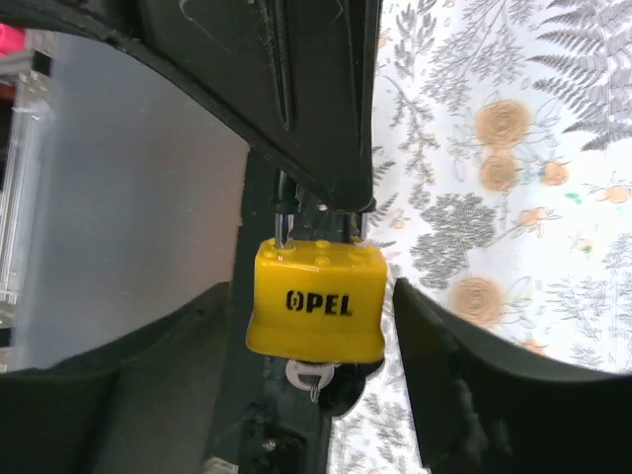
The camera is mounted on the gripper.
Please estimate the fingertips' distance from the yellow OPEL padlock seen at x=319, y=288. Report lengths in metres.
about 0.028 m
